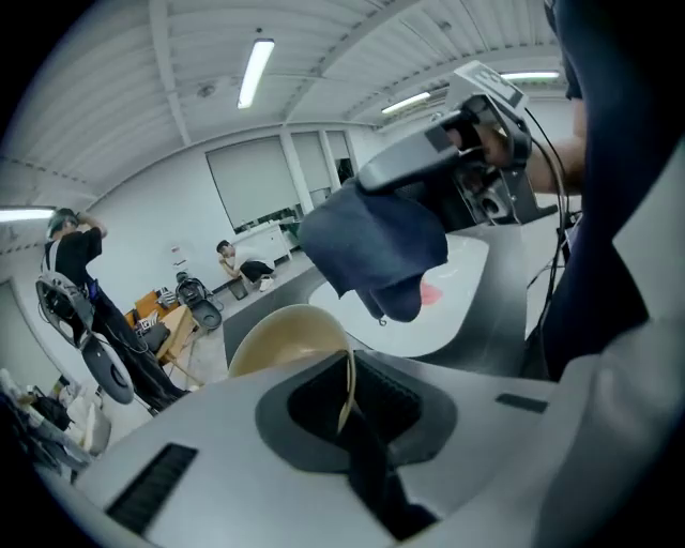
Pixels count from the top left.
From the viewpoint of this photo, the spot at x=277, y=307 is 0.34 m away.
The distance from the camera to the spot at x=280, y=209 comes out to 3.29 m.
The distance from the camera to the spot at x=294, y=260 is 2.95 m.
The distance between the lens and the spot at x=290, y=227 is 2.98 m.
